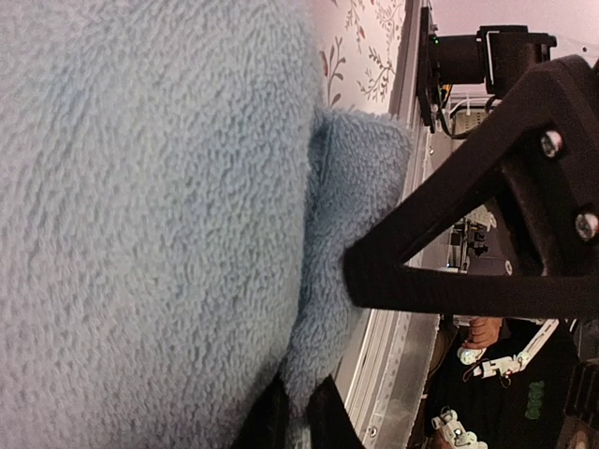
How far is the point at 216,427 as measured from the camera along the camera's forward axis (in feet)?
0.213

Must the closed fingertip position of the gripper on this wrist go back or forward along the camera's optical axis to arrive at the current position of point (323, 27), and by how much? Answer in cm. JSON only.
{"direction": "forward", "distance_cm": 2.2}

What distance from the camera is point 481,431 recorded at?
679 mm

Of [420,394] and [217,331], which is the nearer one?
[217,331]

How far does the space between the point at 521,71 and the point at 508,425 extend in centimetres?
92.2

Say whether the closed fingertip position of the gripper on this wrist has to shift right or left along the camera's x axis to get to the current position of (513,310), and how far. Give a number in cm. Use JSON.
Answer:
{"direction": "right", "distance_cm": 4.8}

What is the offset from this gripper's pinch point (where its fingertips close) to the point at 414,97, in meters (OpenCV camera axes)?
(0.108, -0.164, 0.172)

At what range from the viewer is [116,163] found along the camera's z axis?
0.046 meters

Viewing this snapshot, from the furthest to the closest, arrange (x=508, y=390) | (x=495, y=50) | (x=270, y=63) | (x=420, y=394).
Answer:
(x=508, y=390) → (x=420, y=394) → (x=495, y=50) → (x=270, y=63)

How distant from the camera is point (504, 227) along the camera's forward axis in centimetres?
10.0

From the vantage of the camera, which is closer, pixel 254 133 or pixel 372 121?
pixel 254 133

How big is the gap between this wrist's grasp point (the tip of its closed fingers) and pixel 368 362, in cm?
11.9

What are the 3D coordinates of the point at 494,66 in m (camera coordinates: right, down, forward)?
(0.219, -0.169, 0.278)

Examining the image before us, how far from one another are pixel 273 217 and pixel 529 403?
1020 mm

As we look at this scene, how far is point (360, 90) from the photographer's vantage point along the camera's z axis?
0.152 metres

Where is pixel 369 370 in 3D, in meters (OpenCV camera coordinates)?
(0.050, 0.103, 0.198)

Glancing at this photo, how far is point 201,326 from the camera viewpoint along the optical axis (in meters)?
0.063

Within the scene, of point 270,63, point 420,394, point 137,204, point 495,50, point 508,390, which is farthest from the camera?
point 508,390

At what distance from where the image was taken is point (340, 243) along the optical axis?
86 mm

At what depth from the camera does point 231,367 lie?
0.069 meters

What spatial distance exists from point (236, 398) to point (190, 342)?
2.2 centimetres

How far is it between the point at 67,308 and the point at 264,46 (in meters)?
0.068

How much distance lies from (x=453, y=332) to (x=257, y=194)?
0.985 m

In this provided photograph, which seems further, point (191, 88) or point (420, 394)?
point (420, 394)

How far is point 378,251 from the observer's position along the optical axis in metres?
0.079

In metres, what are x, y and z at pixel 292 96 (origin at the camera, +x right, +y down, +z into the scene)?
(-0.001, -0.032, 0.078)
